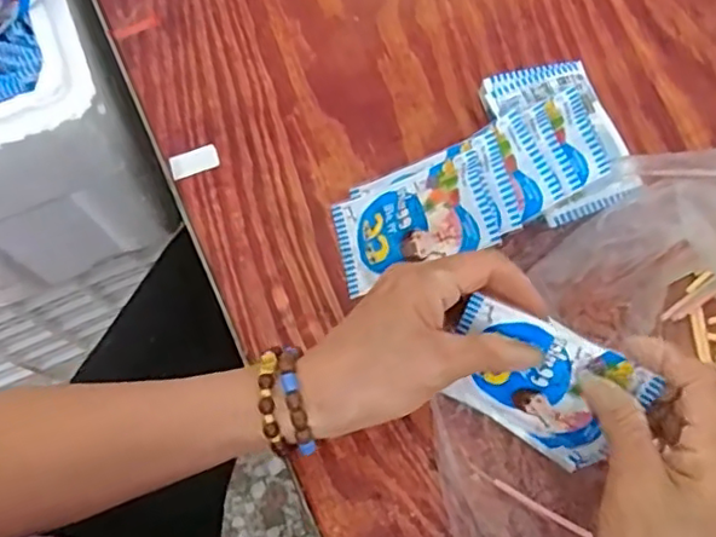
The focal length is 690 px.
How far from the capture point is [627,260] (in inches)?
16.33

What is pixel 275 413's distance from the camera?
328 mm

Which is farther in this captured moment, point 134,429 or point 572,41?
point 572,41

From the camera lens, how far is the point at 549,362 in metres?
0.35

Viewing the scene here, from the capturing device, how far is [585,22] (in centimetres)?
50.1

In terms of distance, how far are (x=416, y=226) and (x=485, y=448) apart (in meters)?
0.14

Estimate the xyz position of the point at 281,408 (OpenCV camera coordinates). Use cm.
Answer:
(-3.6, 6.6, 32.9)

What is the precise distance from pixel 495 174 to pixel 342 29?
0.567 ft

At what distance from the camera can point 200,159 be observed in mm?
481

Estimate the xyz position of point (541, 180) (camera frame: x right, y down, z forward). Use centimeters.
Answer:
(11.2, -5.3, 41.5)

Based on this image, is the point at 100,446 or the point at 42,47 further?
the point at 42,47

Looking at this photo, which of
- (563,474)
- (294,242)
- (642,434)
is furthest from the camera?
(294,242)

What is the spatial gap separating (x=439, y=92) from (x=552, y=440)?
24.9cm

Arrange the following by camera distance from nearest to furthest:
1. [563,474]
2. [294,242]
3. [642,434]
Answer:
[642,434], [563,474], [294,242]

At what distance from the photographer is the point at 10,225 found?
0.55 m

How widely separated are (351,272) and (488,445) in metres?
0.14

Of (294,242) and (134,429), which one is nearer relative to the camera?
(134,429)

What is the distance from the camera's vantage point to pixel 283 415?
1.076 feet

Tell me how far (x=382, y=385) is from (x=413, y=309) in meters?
0.04

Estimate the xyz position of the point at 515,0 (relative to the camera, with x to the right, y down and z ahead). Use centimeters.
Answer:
(11.7, -19.9, 50.7)

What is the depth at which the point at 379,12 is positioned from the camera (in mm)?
507

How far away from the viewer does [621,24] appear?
0.50 meters

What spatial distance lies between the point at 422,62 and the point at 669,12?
0.19 m
